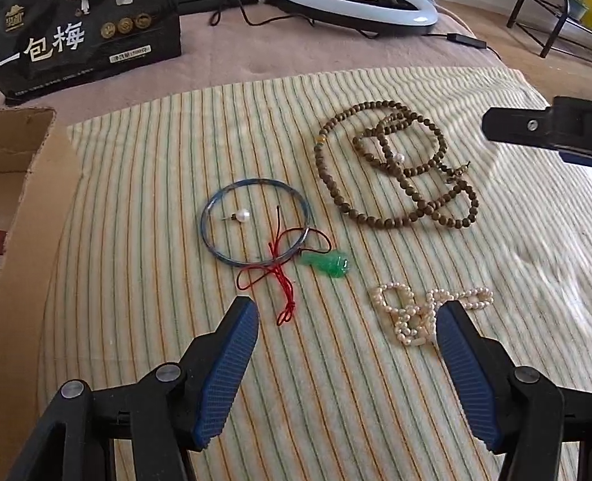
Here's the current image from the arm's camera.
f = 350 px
In the depth comparison of the point at (428, 414) and the point at (566, 222), the closer one is the point at (428, 414).
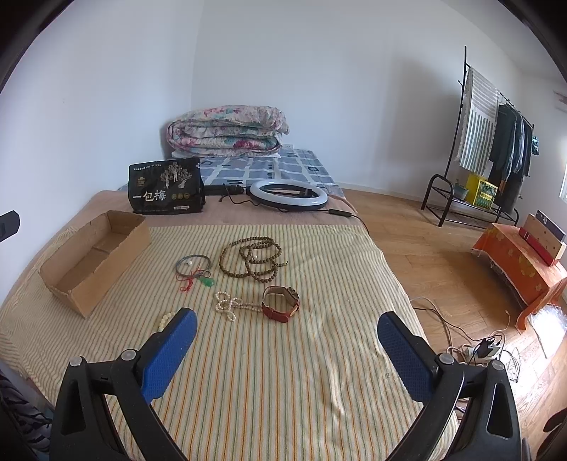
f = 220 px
In the depth comparison of the point at (200, 322) and the point at (304, 265), the closer one is the point at (200, 322).
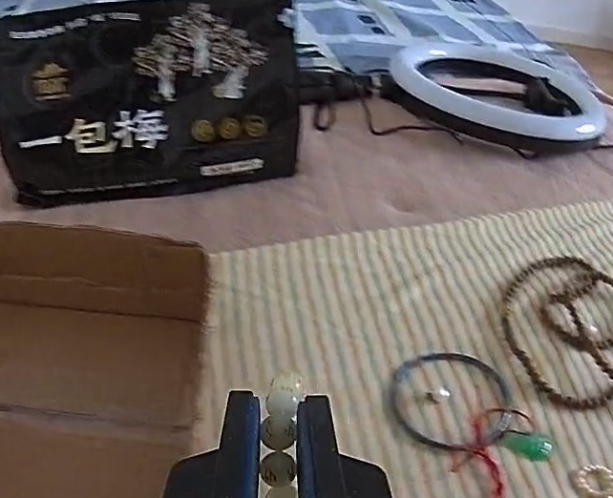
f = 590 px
In the depth comparison of the point at (571, 378) and the point at (286, 265), the closer one is the point at (571, 378).
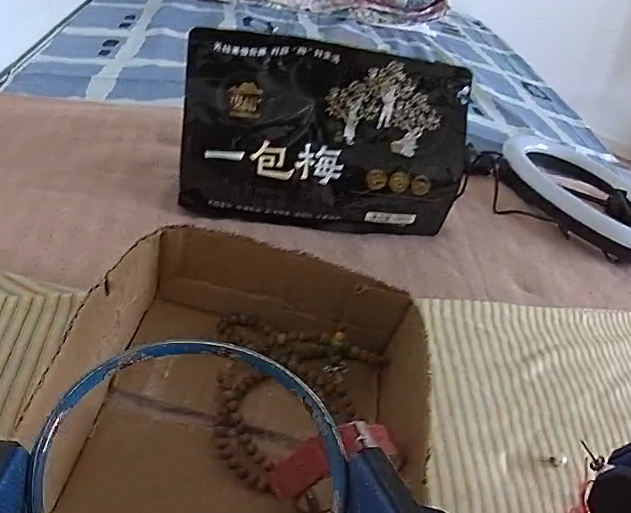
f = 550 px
In the depth comparison of the point at (241, 374) and the point at (17, 60), the closer one is the point at (241, 374).
